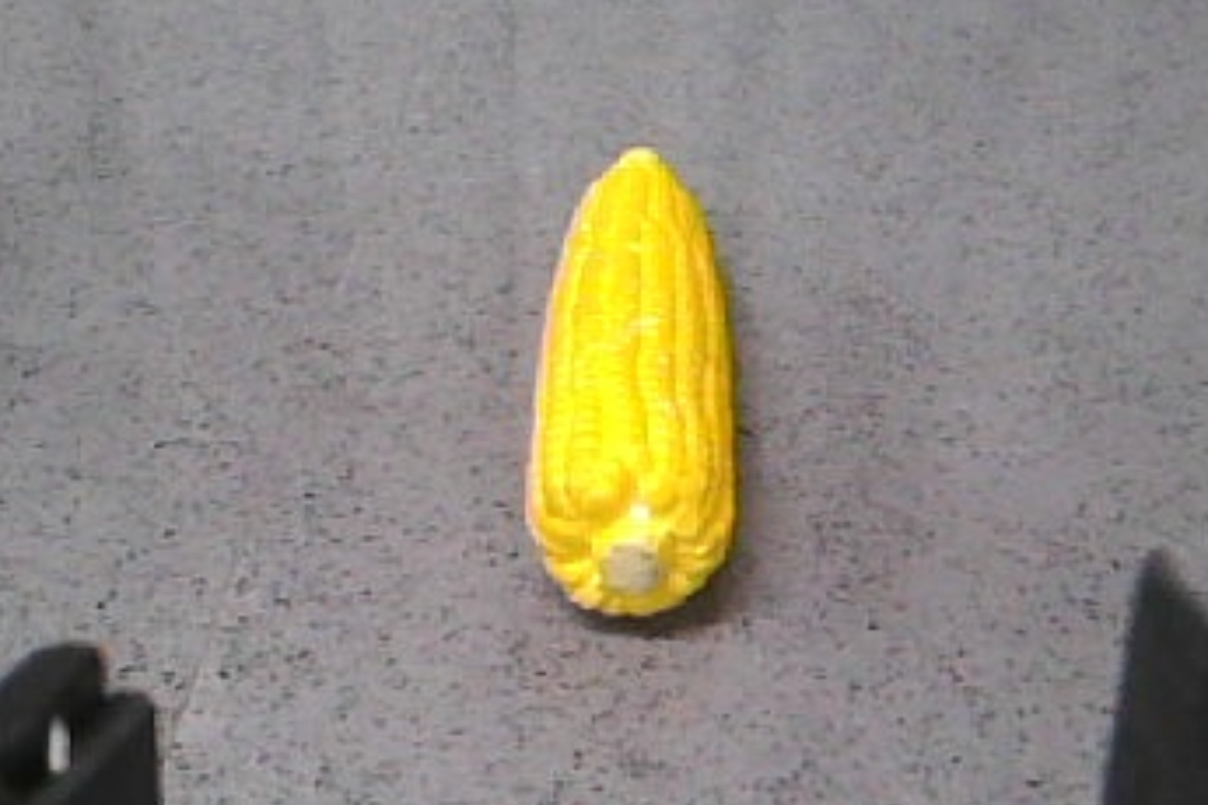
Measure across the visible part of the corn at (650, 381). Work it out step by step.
True size: about 4.7 cm
Edge pixels: (537, 381), (730, 381)
Size in pixels = 730 - 537 = 193 px
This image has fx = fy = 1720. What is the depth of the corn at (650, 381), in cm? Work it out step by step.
Depth = focal length * true size / size in pixels = 1720 * 4.7 / 193 = 41.9 cm
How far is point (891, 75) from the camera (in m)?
0.64
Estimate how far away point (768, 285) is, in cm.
52.3
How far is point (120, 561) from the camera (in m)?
0.42
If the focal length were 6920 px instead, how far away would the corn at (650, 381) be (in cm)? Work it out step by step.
Depth = focal length * true size / size in pixels = 6920 * 4.7 / 193 = 168.5 cm
